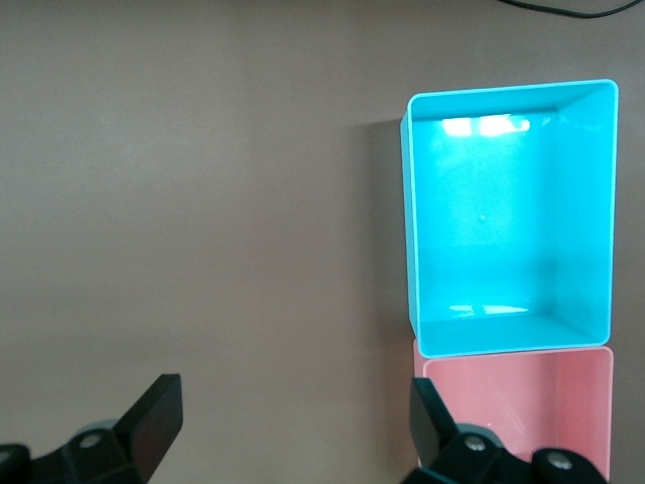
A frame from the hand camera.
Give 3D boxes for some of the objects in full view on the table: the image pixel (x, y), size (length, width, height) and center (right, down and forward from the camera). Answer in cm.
- blue plastic bin: [509, 193]; [32.7, 24.6, 9.4]; [22.9, -2.5, 51.5] cm

